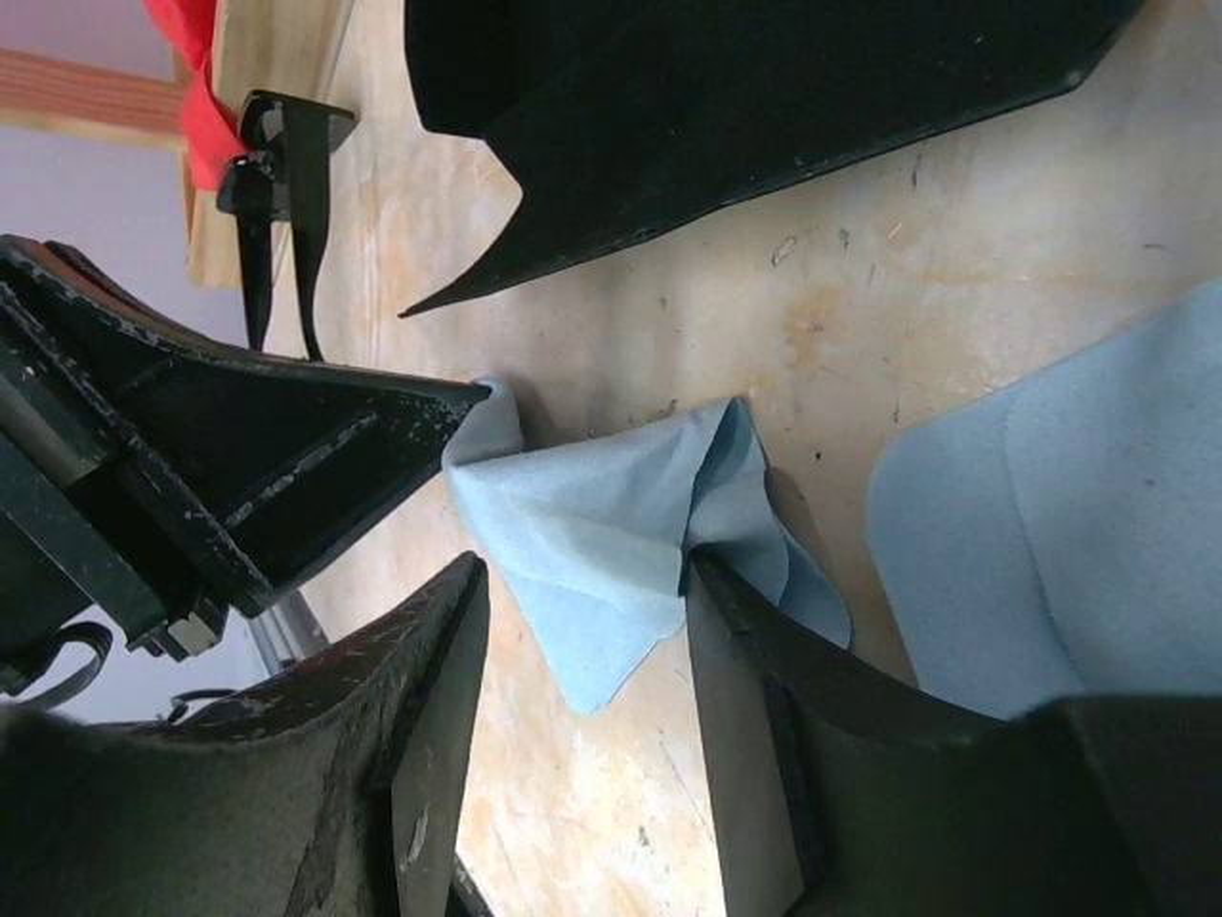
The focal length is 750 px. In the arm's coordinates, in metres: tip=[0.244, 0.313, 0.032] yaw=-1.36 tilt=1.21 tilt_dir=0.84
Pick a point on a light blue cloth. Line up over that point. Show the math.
Light blue cloth: pixel (587, 526)
Going straight down, the gripper lands at: (612, 564)
Gap right in the image: about -0.004 m
Gap up in the image: about 0.007 m
Image right, in the arm's axes = (cos(yaw), sin(yaw)) = (cos(-1.36), sin(-1.36)) = (0.209, -0.978)
Image up, in the arm's axes = (-sin(yaw), cos(yaw)) = (0.978, 0.209)
Move = gap right * image right + gap up * image up = -0.004 * (0.209, -0.978) + 0.007 * (0.978, 0.209) = (0.006, 0.005) m
Goal = tip + move = (0.244, 0.313) + (0.006, 0.005) = (0.250, 0.318) m
Length of the move = sqrt(0.006^2 + 0.005^2) = 0.008 m
Already lined up (within 0.02 m)? 0.008 < 0.02, so yes
